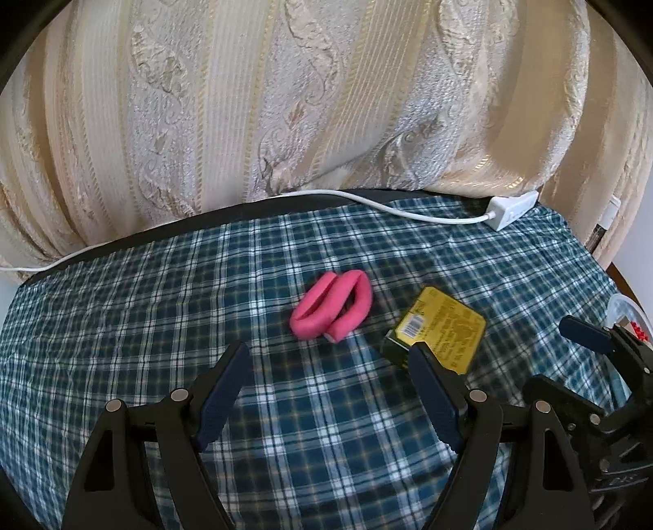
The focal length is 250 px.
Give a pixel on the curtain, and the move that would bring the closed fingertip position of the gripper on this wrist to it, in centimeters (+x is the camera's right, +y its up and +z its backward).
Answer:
(285, 102), offset (-4.7, 22.7, -9.6)

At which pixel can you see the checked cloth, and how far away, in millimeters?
(170,310), 208 millimeters

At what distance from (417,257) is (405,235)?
1.56 inches

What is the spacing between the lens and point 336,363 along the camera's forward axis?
181mm

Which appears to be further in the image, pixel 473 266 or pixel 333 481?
pixel 473 266

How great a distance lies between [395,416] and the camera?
151mm

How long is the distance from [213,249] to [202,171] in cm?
10.5

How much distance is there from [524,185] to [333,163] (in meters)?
0.273

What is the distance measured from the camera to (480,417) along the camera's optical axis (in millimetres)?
59

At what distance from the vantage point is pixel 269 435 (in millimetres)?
141

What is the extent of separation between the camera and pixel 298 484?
0.118 meters

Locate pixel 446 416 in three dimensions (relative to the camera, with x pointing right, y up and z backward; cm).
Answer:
(4.1, -4.8, -7.0)

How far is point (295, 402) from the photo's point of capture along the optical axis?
0.520 feet

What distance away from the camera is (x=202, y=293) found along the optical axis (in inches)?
8.76

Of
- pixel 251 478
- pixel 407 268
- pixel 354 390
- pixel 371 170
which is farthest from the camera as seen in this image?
pixel 371 170

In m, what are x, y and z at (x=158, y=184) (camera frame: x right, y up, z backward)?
(-0.221, 0.120, -0.259)

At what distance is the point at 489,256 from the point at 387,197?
0.526 feet

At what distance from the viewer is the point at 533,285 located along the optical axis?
23.1cm

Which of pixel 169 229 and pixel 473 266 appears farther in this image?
pixel 169 229
